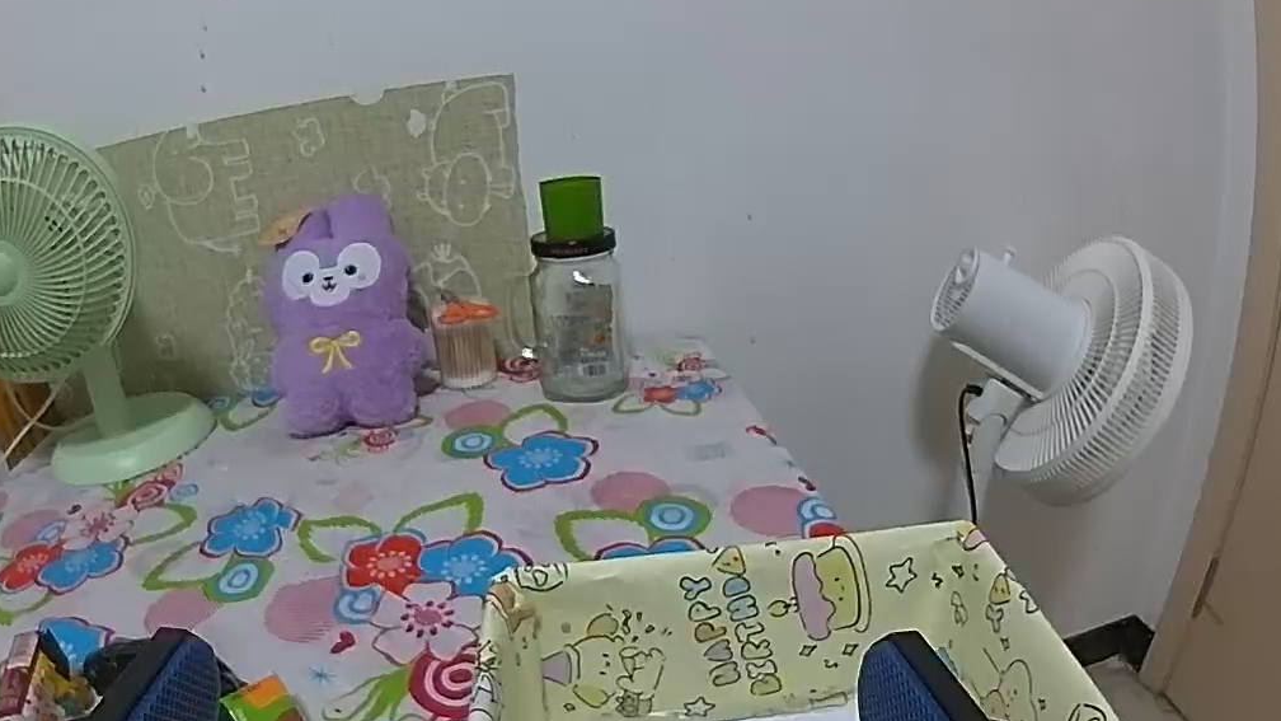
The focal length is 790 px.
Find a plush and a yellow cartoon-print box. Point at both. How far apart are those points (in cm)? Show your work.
Plush: at (348, 350), depth: about 64.7 cm
Yellow cartoon-print box: at (758, 631), depth: about 29.0 cm
Gap in the image plane: about 28.1 cm
Depth gap = 64.7 - 29.0 = 35.7 cm
Distance = sqrt(gap in the image plane^2 + depth gap^2) = sqrt(28.1^2 + 35.7^2) = 45.4 cm
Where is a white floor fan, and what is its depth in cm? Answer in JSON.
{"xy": [1089, 350], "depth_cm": 61.5}
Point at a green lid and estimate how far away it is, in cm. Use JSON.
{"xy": [575, 211], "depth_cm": 61.6}
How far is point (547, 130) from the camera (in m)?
0.716
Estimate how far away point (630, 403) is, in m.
0.654
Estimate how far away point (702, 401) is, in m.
0.646
